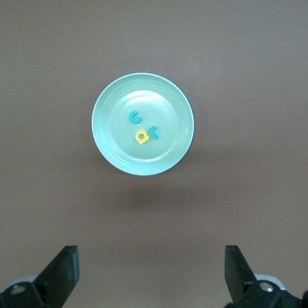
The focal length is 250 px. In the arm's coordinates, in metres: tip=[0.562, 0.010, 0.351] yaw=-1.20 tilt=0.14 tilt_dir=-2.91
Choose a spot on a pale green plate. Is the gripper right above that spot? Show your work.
Pale green plate: at (172, 96)
Going straight down, the gripper lands at: (166, 148)
Error right in the image ≈ 0.015 m
Error up in the image ≈ 0.102 m
Image right, in the arm's axes = (cos(yaw), sin(yaw)) = (cos(-1.20), sin(-1.20)) = (0.362, -0.932)
Image up, in the arm's axes = (-sin(yaw), cos(yaw)) = (0.932, 0.362)
Move = error right × image right + error up × image up = 0.015 × (0.362, -0.932) + 0.102 × (0.932, 0.362) = (0.100, 0.023) m
New position = tip + move = (0.562, 0.010) + (0.100, 0.023) = (0.662, 0.033) m
Length of the move = √(0.100² + 0.023²) = 0.103 m
Lined up (within 0.02 m)? 0.103 ≥ 0.02, so no
